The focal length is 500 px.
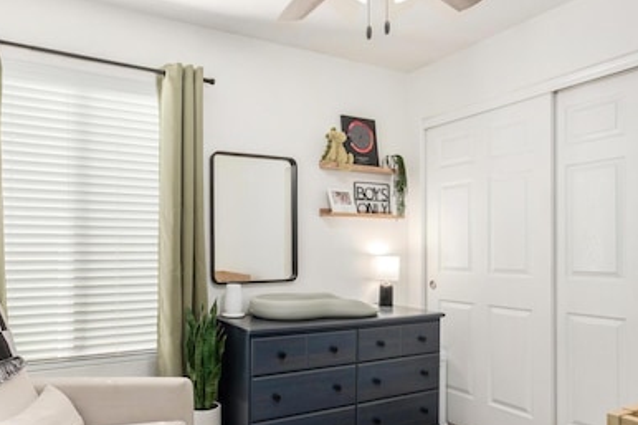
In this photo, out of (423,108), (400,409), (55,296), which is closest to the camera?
(55,296)

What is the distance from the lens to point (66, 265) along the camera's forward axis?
2.47 m

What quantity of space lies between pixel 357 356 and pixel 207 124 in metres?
1.59

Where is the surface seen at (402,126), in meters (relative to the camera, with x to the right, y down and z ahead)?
(0.61, -0.63, 3.81)

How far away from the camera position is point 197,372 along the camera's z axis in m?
2.48

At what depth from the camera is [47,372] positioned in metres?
2.37

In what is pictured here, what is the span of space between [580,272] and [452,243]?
85 cm

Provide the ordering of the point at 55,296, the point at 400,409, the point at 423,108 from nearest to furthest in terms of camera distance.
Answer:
1. the point at 55,296
2. the point at 400,409
3. the point at 423,108

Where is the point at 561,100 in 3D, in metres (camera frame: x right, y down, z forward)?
(1.32, -0.61, 2.91)

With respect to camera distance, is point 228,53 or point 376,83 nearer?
point 228,53

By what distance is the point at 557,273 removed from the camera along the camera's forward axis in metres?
2.85

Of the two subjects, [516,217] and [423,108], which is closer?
[516,217]

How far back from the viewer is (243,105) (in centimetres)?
308

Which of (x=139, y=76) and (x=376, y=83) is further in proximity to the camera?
(x=376, y=83)

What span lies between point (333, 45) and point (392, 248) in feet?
4.77

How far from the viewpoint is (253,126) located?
311 centimetres

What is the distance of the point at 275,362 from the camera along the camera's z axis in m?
2.45

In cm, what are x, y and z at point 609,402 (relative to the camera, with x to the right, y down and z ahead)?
(146, 97, 259)

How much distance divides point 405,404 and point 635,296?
4.28 ft

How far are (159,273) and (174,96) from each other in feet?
3.13

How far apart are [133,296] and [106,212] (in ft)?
1.58

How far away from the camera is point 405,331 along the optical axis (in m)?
2.94

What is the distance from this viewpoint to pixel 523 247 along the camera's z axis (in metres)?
3.02
